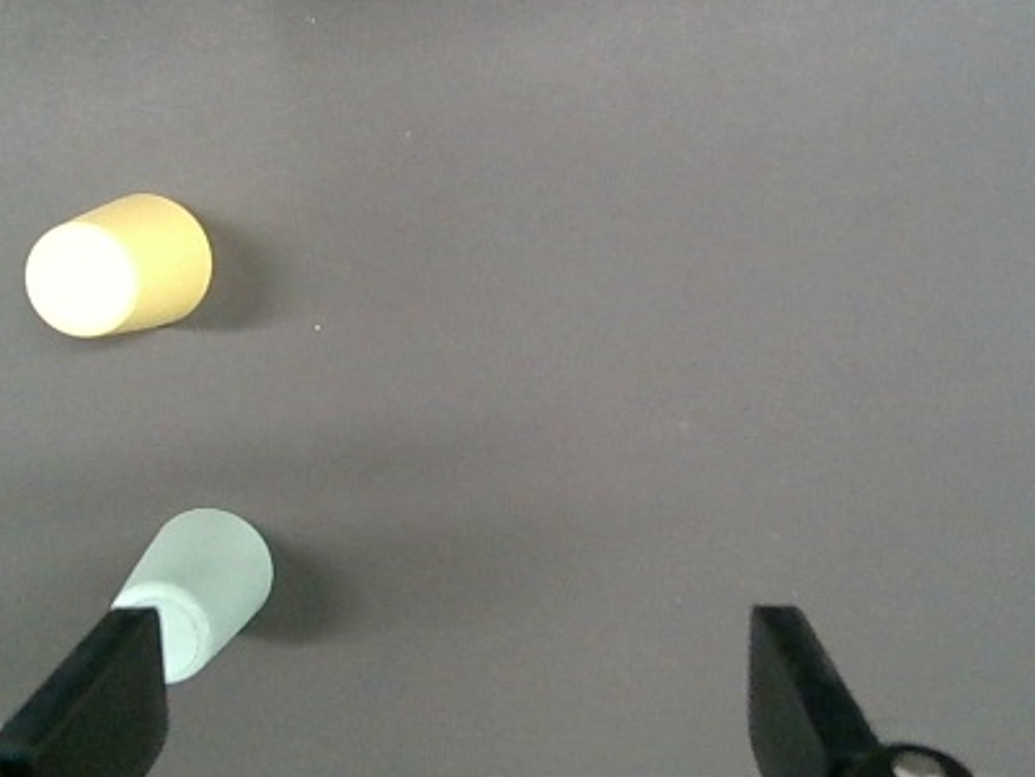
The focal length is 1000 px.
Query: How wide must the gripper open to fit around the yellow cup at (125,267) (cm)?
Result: 6 centimeters.
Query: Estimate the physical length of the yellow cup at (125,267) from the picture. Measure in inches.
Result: 4 inches.
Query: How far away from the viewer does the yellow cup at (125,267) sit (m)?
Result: 0.49 meters.
